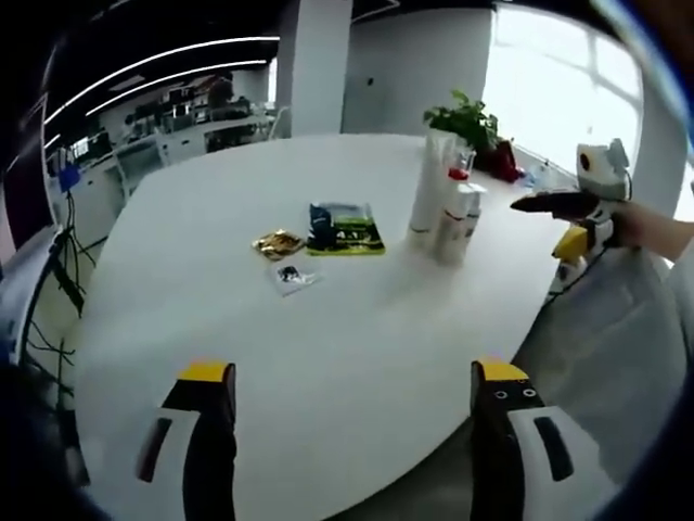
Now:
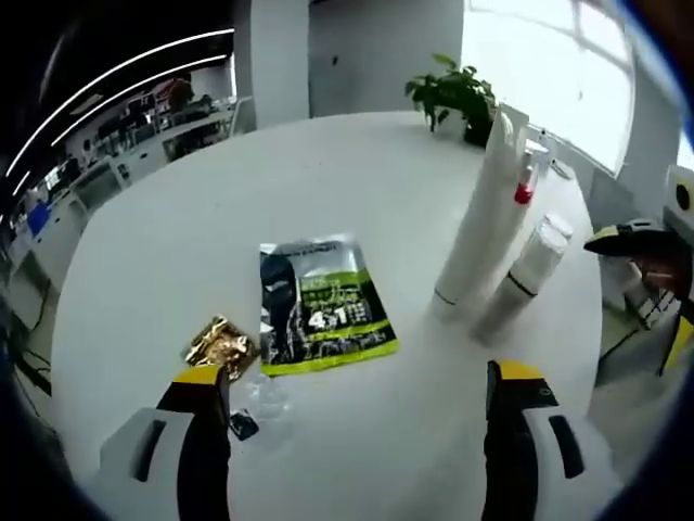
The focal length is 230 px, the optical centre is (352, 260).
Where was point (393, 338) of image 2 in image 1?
[383, 247]
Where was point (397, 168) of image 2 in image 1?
[405, 176]
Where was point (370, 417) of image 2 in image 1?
[365, 278]
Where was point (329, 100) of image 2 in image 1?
[360, 118]
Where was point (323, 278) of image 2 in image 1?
[347, 219]
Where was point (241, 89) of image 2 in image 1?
[280, 97]
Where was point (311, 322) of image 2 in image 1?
[338, 235]
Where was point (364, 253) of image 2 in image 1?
[373, 212]
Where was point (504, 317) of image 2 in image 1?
[447, 236]
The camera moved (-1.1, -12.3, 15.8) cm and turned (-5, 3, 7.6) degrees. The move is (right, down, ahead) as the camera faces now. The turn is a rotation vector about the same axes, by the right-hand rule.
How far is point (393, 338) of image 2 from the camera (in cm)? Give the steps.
Match in image 1: (383, 247)
Lens distortion: small
With the camera's turn undone = (383, 247) rotated by (5, -3, -7.6) degrees = (368, 224)
Disparity in y = 224 - 338 = -114 px
Pixels from centre = 224 - 260 = -36 px
Depth = (focal length * move down - pixels from centre * move ahead) / disparity = (230 * (-12.3) - (-36) * 15.8) / (-114) = (-2829 - (-568.8)) / (-114) = -2260.2 / (-114) = 19.8 cm
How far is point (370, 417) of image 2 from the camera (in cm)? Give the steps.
Match in image 1: (365, 278)
Lens distortion: too large to triangulate
Depth: about 14.5 cm
